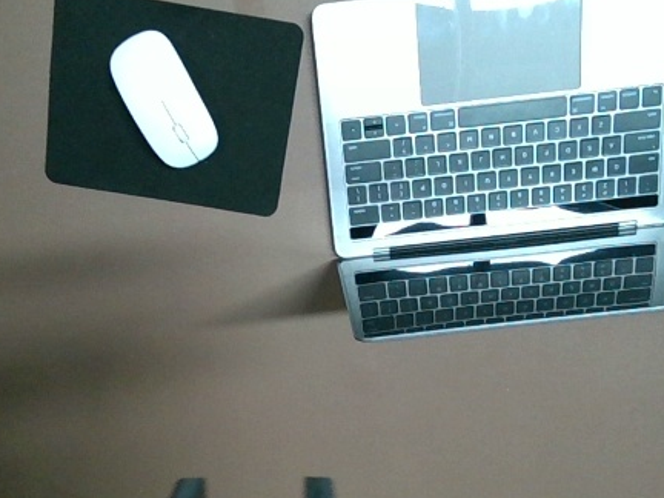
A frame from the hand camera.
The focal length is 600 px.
Query: Could you work out the distance between the spot at pixel <31, 191> and the spot at pixel <507, 455>?
a) 52 centimeters b) 24 centimeters
Result: a)
Query: What depth would a depth sensor at the camera report for the spot at pixel <483, 398>?
a) 32 centimeters b) 18 centimeters c) 104 centimeters d) 58 centimeters
Result: d)
Query: How far is the spot at pixel <595, 174> located from the spot at pixel <335, 426>?
a) 33 centimeters b) 123 centimeters c) 64 centimeters
Result: a)
Query: Measure how far the spot at pixel <483, 398> and the spot at pixel <406, 100> are from each other.
a) 13 centimeters b) 63 centimeters c) 29 centimeters
Result: c)
